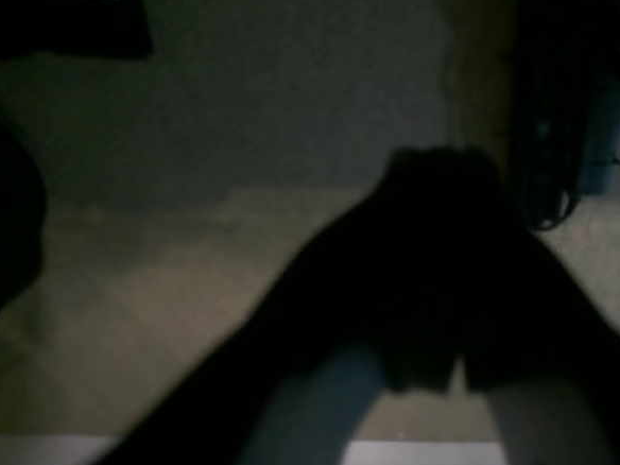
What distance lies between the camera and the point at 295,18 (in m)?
0.64

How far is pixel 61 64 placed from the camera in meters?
0.74

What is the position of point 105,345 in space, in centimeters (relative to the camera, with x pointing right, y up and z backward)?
(-33.4, -19.1, -106.7)

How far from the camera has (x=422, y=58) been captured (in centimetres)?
63.6

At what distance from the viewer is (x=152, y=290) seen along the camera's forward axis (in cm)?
95.5

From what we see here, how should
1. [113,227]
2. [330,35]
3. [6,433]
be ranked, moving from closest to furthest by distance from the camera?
[330,35], [113,227], [6,433]

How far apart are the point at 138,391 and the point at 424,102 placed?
78.2 cm

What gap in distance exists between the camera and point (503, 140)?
0.68 meters

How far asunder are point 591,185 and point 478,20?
0.804 feet

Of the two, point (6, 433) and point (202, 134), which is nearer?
point (202, 134)

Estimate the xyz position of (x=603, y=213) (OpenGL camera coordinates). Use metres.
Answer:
(0.390, 0.025, -0.711)

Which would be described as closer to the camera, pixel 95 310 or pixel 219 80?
pixel 219 80

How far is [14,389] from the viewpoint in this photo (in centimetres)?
120.2

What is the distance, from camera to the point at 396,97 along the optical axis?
2.206ft

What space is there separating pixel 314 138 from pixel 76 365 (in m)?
0.66

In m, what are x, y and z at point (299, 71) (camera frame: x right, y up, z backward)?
(-0.008, 0.184, -0.677)

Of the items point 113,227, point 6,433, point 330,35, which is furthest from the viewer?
point 6,433

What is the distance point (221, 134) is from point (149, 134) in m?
0.09

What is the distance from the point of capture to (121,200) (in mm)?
856

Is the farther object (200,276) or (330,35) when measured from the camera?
(200,276)

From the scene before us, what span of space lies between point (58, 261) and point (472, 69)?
2.226ft

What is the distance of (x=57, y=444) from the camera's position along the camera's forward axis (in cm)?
129.6

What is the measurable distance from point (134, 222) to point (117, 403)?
18.34 inches
